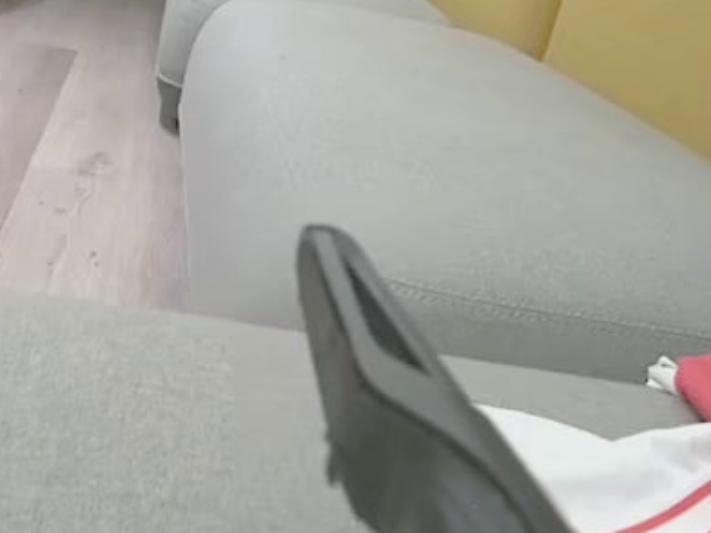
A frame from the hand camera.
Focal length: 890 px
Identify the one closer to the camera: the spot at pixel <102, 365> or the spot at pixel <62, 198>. spot at pixel <102, 365>
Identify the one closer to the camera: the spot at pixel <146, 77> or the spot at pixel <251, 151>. spot at pixel <251, 151>
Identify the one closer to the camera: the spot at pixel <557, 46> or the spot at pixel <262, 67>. spot at pixel <262, 67>
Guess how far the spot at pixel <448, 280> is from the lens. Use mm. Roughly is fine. 637
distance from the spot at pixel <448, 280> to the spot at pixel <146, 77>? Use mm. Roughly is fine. 1664
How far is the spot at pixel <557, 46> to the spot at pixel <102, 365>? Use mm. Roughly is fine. 1443
